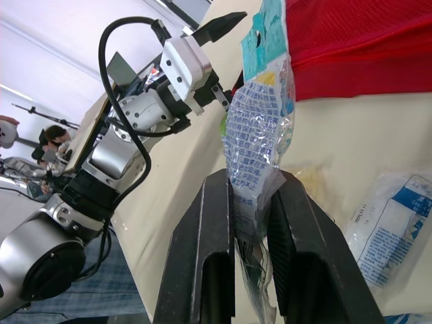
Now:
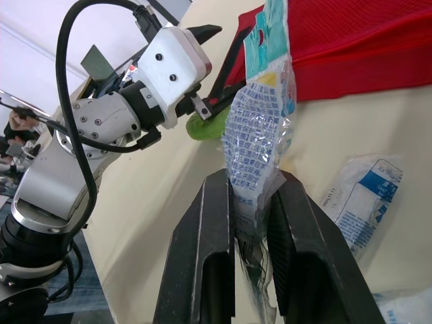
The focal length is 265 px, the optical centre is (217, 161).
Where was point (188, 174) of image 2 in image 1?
hidden
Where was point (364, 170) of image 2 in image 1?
[397, 186]
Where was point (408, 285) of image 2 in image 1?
out of view
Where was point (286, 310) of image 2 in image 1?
on the gripper
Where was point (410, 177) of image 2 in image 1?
out of view
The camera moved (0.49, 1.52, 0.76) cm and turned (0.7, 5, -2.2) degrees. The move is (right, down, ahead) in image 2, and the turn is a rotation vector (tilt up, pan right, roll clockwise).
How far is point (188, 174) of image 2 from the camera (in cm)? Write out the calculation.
Same point in image 1: hidden, so can't triangulate
Depth by eye ≈ 30.7 cm
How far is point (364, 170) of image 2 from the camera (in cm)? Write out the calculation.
Same point in image 1: (397, 186)
Lens distortion: small
With the camera's turn undone = (397, 186) rotated by (-0.7, -5, 2.2) degrees = (364, 194)
Shift in y = 194 − 170 = 24 px
Pixels from centre = 194 − 161 = 33 px
Depth = (focal length × move down − pixels from centre × move ahead) ÷ shift = (265 × 1.52 − 33 × 0.76) ÷ 24 = (402.8 − 25.08) ÷ 24 = 377.72 ÷ 24 = 15.7 cm
